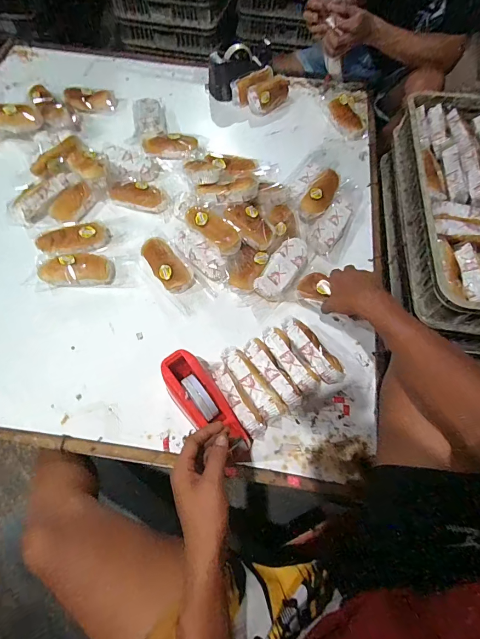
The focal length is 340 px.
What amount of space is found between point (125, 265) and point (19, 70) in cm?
90.7

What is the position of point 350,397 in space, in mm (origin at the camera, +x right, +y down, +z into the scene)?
(218, 153, 665)

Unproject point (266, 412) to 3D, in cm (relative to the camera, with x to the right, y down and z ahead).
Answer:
(4.6, 16.5, 59.9)

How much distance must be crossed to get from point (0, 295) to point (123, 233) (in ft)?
0.967

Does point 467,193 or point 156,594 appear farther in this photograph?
point 467,193

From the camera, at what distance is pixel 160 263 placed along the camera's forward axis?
73.8 centimetres

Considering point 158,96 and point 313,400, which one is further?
point 158,96

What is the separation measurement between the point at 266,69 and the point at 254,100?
0.128 meters

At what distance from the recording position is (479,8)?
0.969m

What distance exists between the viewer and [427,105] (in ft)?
2.707

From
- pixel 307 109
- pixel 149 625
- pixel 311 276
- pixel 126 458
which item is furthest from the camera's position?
pixel 307 109

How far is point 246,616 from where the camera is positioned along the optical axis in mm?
448

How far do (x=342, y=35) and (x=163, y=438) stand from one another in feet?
3.550

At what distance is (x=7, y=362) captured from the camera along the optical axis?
2.261ft

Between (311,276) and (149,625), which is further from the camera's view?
(311,276)

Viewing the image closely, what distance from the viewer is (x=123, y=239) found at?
80.8cm

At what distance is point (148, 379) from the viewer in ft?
2.235

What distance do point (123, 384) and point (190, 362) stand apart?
0.180 meters

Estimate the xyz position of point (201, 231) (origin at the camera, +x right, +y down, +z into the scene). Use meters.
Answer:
(-0.081, -0.189, 0.722)

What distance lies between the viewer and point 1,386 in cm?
66.9

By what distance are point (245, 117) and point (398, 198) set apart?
1.811 ft

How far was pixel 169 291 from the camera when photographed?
28.62 inches

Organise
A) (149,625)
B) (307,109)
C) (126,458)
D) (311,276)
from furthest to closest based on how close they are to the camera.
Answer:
(307,109), (311,276), (126,458), (149,625)
